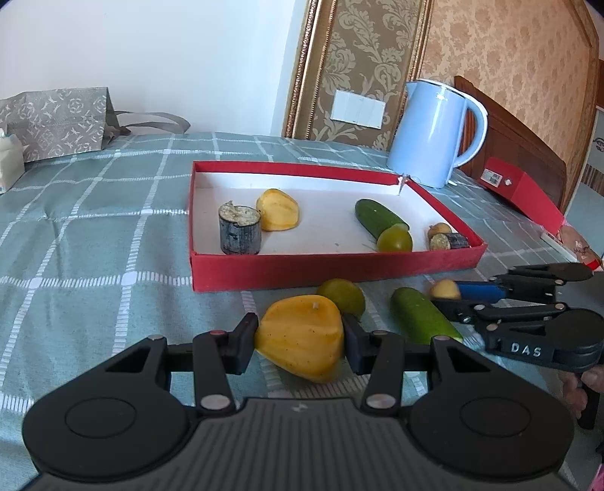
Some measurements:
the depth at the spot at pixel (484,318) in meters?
0.154 m

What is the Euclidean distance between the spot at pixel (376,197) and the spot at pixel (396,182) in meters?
0.056 m

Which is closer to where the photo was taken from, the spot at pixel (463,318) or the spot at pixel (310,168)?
The spot at pixel (463,318)

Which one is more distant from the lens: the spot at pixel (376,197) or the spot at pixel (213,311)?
The spot at pixel (376,197)

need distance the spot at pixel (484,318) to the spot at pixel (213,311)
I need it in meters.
0.181 m

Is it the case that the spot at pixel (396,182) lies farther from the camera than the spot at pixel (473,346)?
Yes

